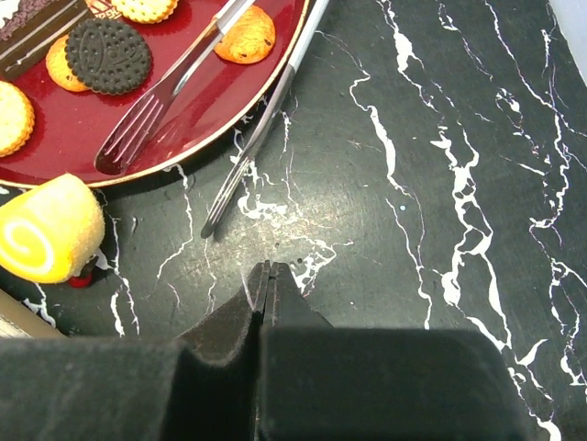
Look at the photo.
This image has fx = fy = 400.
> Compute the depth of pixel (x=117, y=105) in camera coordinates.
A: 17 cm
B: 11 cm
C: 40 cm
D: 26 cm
D
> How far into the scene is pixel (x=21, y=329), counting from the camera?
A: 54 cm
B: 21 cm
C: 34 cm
B
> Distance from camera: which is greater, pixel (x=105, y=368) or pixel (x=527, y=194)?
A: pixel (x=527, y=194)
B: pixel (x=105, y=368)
A
